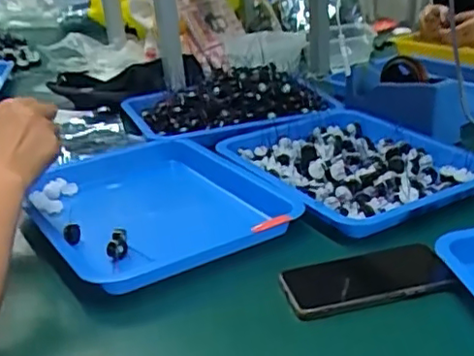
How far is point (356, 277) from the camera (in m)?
0.599
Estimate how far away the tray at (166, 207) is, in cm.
75.9
